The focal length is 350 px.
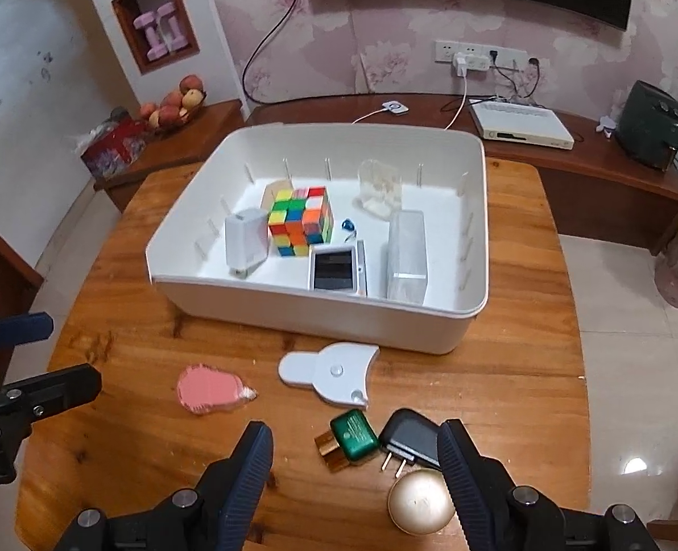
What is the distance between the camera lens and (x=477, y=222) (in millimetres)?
306

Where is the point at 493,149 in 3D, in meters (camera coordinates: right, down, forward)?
(0.452, -0.398, 0.942)

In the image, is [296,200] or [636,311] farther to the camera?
[636,311]

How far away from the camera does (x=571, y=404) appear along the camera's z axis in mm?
246

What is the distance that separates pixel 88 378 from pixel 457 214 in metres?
0.386

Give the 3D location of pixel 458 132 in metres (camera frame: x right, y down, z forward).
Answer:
(0.129, -0.164, 0.354)

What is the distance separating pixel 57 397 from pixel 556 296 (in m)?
0.402

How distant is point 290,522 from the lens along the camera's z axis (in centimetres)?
22.5

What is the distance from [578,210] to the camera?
104.1 cm

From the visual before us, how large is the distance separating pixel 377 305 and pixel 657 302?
54.44 inches

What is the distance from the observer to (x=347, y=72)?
1172 mm

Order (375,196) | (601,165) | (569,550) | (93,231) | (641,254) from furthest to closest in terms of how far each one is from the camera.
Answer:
(93,231) → (641,254) → (601,165) → (375,196) → (569,550)

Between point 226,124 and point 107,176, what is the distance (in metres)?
0.448

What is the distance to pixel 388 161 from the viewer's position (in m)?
0.413

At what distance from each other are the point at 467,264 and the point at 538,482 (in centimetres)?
20.9

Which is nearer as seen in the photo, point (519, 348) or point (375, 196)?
point (519, 348)

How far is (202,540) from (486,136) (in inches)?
44.50

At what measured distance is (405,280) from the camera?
0.281 metres

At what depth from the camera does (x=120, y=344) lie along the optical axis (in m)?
0.356

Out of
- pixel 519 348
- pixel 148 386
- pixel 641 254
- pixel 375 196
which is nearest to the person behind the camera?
pixel 519 348

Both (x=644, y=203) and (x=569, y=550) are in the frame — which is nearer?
(x=569, y=550)

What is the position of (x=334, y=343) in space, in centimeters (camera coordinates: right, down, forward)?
(-0.5, 6.1, 31.6)

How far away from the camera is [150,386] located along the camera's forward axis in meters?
0.317
